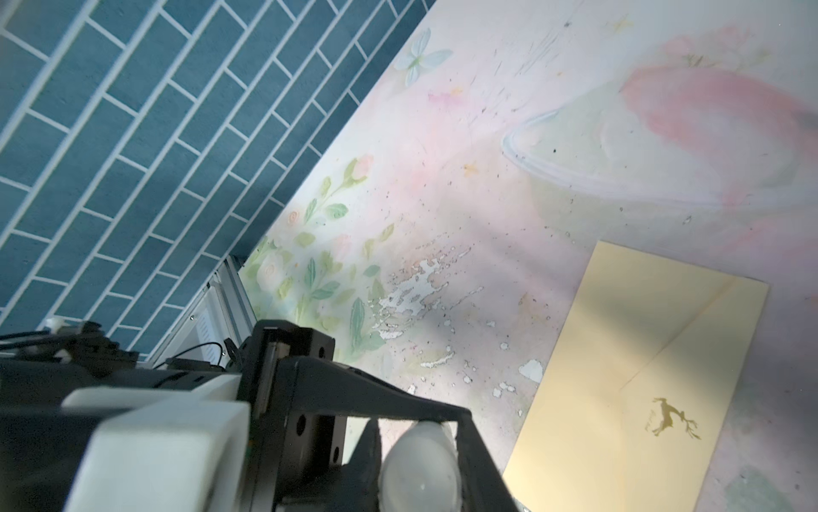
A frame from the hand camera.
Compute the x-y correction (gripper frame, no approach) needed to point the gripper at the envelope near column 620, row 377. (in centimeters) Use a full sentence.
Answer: The in-plane displacement from the gripper axis to the envelope near column 620, row 377 amounts to 16.6 cm right and 8.9 cm down.
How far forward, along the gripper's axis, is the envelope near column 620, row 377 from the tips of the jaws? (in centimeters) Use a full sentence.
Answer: Moving straight along its axis, the tool tip reaches the level of the envelope near column 620, row 377 after 10.7 cm.
